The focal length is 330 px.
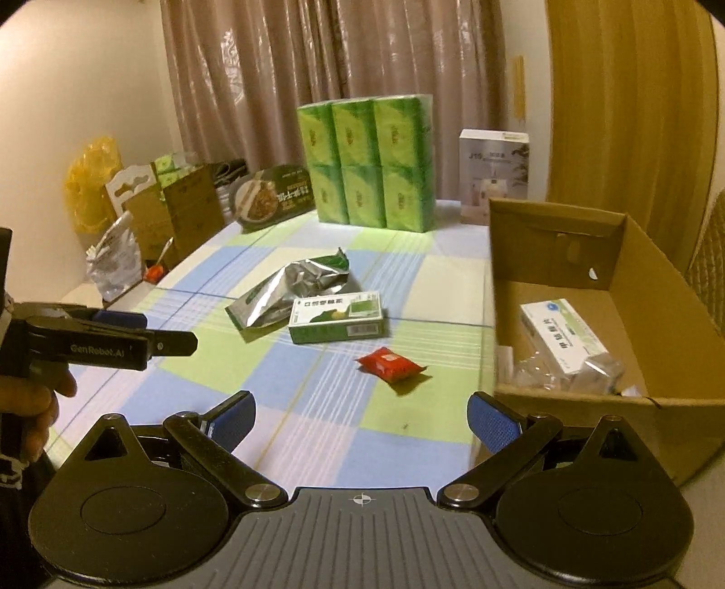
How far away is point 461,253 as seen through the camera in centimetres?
54.8

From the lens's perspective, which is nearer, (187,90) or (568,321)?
(568,321)

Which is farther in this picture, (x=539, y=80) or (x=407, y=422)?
(x=539, y=80)

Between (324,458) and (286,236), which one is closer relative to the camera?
(324,458)

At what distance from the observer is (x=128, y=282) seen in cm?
105.6

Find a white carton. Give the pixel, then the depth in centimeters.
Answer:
(564, 335), 32.8 centimeters

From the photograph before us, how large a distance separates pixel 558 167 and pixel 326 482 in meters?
0.76

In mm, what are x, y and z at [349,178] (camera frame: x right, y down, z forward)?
(-22, -261, 619)

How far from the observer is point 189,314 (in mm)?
493

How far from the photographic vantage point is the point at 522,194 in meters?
0.55

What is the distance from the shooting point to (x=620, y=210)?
61.2cm

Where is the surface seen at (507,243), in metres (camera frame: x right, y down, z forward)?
(0.203, -0.096, 0.431)

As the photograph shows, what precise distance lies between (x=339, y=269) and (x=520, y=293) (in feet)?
0.83

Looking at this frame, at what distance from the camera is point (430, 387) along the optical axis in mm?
336

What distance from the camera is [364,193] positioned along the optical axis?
0.63m

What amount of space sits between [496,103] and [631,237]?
1.21m

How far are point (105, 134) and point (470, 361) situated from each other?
194.7 centimetres

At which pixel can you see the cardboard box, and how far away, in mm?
[635,317], 325 mm

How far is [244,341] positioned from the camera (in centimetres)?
42.9
